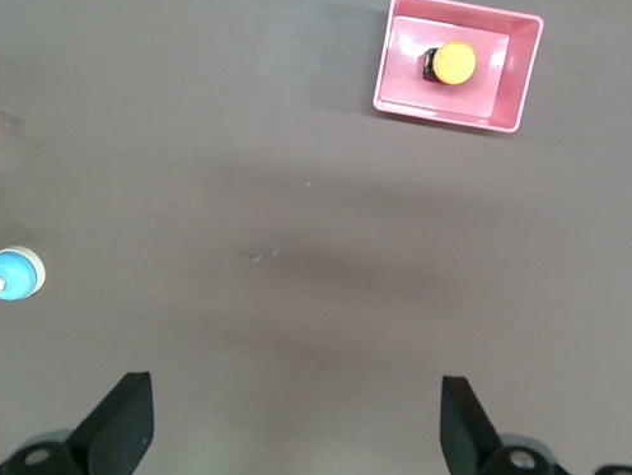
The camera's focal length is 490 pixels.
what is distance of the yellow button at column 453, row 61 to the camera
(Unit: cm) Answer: 45 cm
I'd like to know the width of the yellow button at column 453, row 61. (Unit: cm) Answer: 4 cm
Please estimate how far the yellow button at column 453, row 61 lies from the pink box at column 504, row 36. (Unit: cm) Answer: 11 cm
